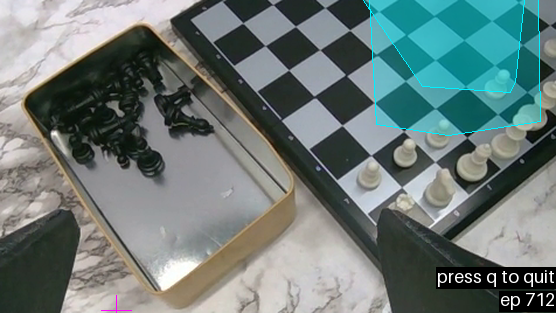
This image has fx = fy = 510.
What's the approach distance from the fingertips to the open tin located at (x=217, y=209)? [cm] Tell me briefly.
12.7 cm along the approach axis.
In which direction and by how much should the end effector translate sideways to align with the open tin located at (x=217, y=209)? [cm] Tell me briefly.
1.5 cm left.
